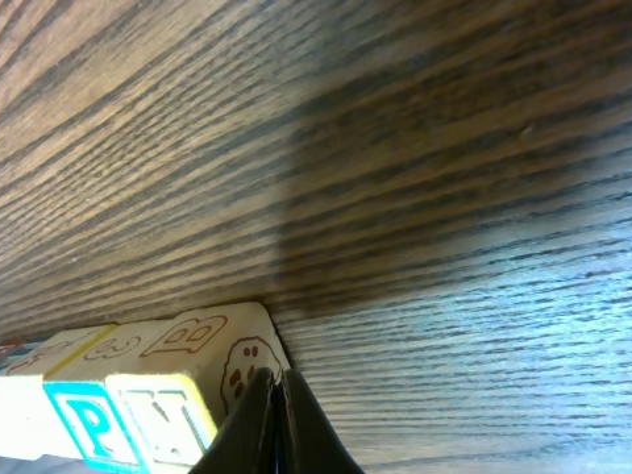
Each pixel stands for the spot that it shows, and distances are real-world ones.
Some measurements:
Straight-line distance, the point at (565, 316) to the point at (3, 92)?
0.137 m.
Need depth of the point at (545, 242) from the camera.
0.078 m.
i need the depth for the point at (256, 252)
0.101 m.
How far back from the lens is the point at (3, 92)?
0.101 m.
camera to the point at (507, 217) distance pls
0.078 m.
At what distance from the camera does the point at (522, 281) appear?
0.083 m.
